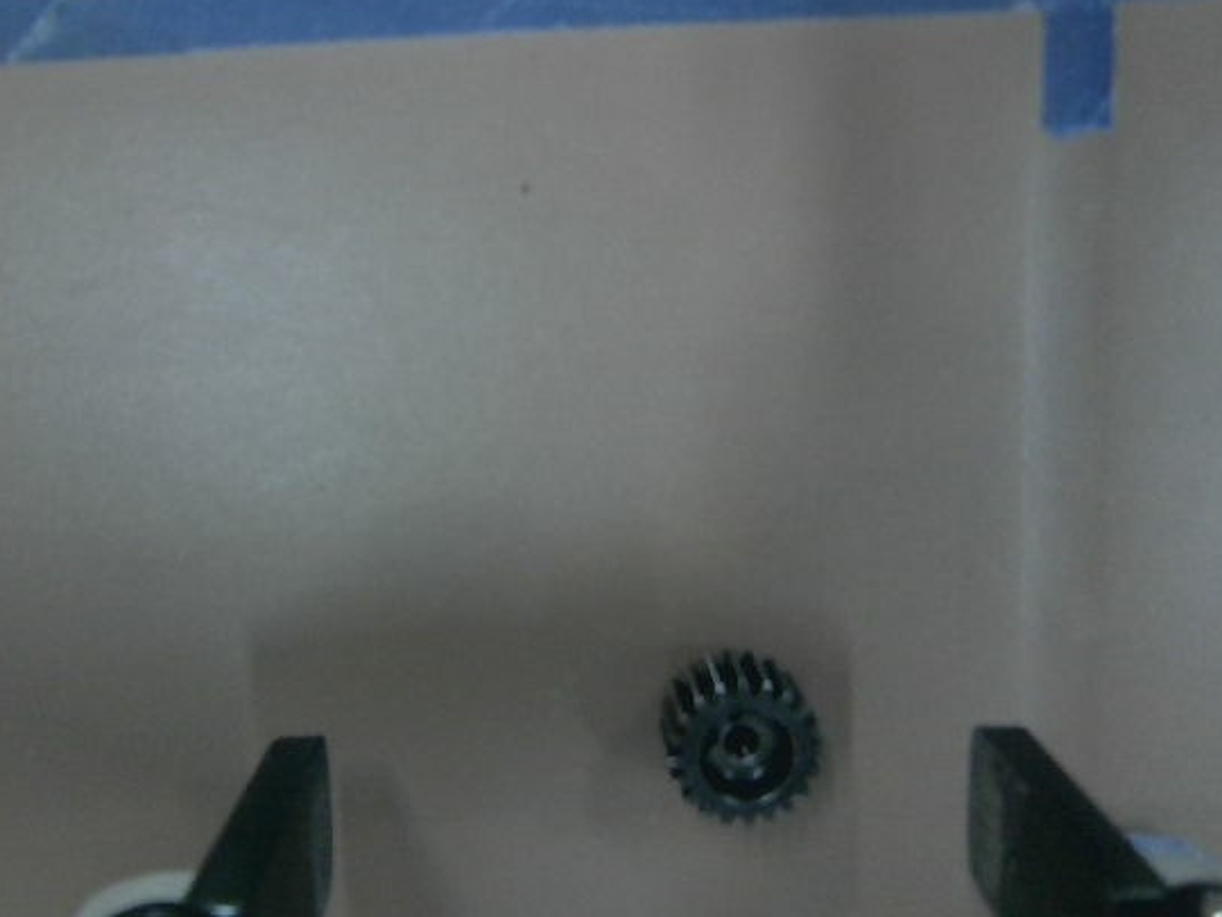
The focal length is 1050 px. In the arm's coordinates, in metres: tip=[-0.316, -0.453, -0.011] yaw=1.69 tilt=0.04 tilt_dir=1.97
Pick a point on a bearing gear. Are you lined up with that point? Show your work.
Bearing gear: pixel (738, 739)
Going straight down, the gripper lands at: (641, 754)
Error right in the picture ≈ 0.013 m
Error up in the picture ≈ 0.006 m
Picture right, in the arm's axes = (cos(yaw), sin(yaw)) = (cos(1.69), sin(1.69)) = (-0.119, 0.993)
Picture up, in the arm's axes = (-sin(yaw), cos(yaw)) = (-0.993, -0.119)
Move = error right * picture right + error up * picture up = 0.013 * (-0.119, 0.993) + 0.006 * (-0.993, -0.119) = (-0.008, 0.012) m
New position = tip + move = (-0.316, -0.453) + (-0.008, 0.012) = (-0.324, -0.441) m
Length of the move = sqrt((-0.008)^2 + 0.012^2) = 0.014 m
Lined up (within 0.02 m)? 0.014 < 0.02, so yes
